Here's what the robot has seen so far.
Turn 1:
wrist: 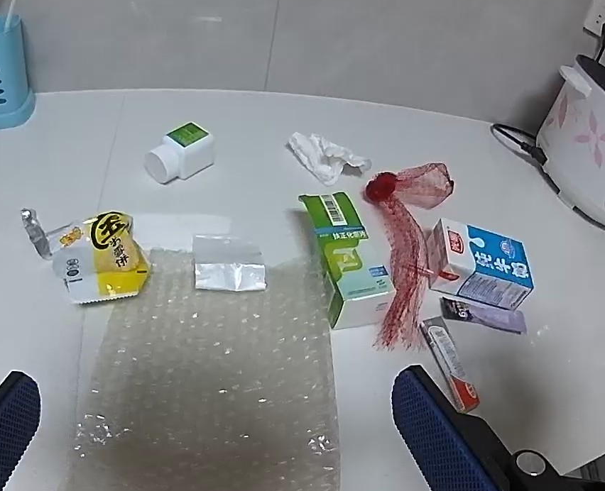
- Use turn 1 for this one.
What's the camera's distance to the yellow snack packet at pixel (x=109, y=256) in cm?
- 33.6 centimetres.
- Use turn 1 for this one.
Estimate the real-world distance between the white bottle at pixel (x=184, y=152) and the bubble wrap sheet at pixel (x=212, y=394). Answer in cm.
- 24.1 centimetres.
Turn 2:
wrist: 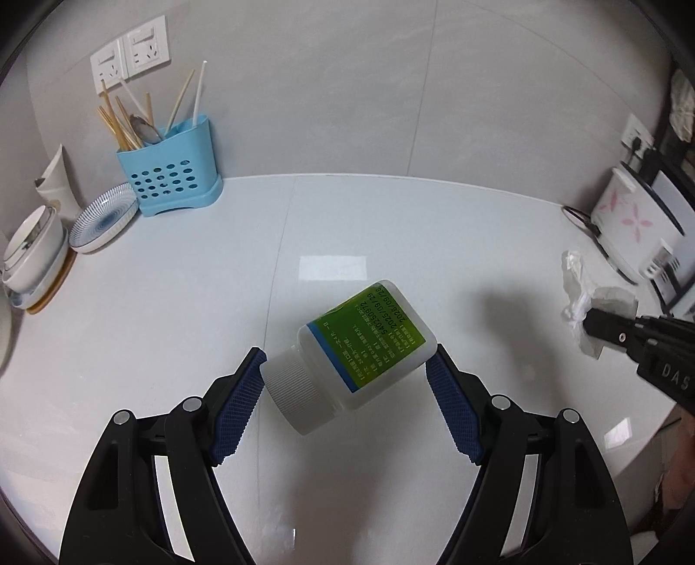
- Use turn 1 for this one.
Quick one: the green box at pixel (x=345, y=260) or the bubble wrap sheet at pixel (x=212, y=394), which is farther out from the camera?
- The green box.
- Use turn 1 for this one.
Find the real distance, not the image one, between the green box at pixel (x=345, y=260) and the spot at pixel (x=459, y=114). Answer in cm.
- 46.8 centimetres.
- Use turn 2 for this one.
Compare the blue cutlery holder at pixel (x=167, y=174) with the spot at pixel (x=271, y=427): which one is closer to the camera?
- The spot at pixel (x=271, y=427).
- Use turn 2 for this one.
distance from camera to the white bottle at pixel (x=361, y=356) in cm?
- 9.9 centimetres.
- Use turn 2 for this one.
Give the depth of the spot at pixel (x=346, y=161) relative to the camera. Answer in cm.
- 41.4 centimetres.
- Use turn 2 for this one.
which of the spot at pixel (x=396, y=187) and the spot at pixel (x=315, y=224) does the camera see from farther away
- The spot at pixel (x=396, y=187).
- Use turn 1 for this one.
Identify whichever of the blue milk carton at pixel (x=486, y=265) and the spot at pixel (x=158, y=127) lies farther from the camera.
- The spot at pixel (x=158, y=127).
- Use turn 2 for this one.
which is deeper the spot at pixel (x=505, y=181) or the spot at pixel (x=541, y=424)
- The spot at pixel (x=505, y=181).
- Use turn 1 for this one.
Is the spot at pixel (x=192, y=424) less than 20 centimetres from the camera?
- No.
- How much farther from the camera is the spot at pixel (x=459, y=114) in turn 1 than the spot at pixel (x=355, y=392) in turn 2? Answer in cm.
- 59.7 centimetres.
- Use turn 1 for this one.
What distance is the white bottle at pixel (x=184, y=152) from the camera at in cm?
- 42.1 centimetres.
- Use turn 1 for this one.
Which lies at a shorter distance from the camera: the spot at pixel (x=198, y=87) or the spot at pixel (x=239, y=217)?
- The spot at pixel (x=239, y=217).
